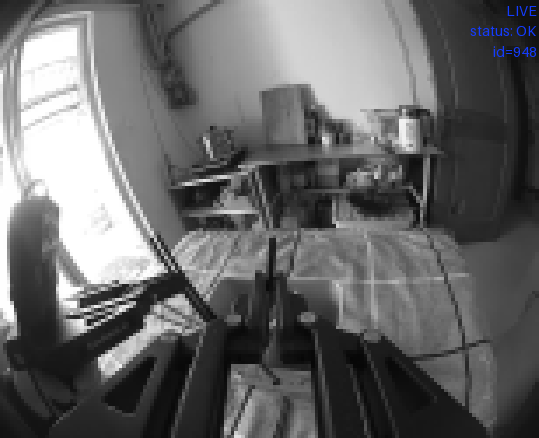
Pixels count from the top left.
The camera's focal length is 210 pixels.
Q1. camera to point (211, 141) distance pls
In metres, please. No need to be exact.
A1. 1.3 metres.

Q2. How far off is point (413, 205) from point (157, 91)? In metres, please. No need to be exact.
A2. 2.0 metres.

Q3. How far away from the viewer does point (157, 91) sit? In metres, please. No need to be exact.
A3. 1.2 metres.

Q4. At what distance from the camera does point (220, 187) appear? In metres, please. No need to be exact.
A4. 1.5 metres.

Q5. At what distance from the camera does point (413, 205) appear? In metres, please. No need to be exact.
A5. 1.1 metres.

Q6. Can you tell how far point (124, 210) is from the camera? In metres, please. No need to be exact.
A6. 1.2 metres.

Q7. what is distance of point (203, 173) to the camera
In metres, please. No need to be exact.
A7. 1.3 metres.

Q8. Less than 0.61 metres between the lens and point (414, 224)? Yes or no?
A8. No.

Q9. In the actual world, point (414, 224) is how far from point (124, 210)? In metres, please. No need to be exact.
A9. 2.0 metres.

